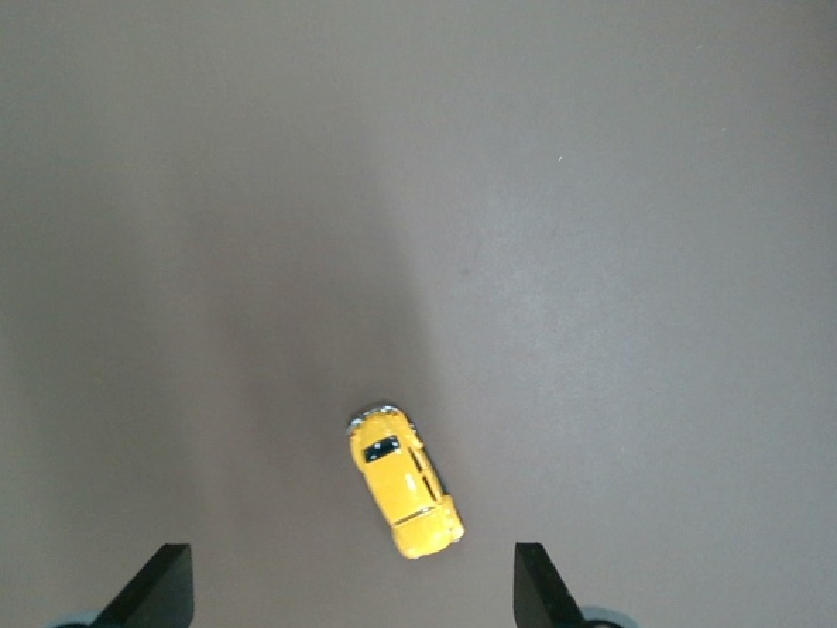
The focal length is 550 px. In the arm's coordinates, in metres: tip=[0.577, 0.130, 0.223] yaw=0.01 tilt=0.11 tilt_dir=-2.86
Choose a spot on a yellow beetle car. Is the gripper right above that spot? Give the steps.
Yellow beetle car: at (418, 508)
Spot straight below the gripper: (410, 395)
Error right in the picture ~ 0.007 m
Error up in the picture ~ -0.068 m
Picture right, in the arm's axes = (cos(yaw), sin(yaw)) = (cos(0.01), sin(0.01)) = (1.000, 0.010)
Picture up, in the arm's axes = (-sin(yaw), cos(yaw)) = (-0.010, 1.000)
Move = error right * picture right + error up * picture up = 0.007 * (1.000, 0.010) + (-0.068) * (-0.010, 1.000) = (0.008, -0.068) m
Goal = tip + move = (0.577, 0.130) + (0.008, -0.068) = (0.585, 0.062) m
Distance to move = sqrt(0.008**2 + (-0.068)**2) = 0.068 m
Lined up (within 0.02 m)? 0.068 >= 0.02, so no
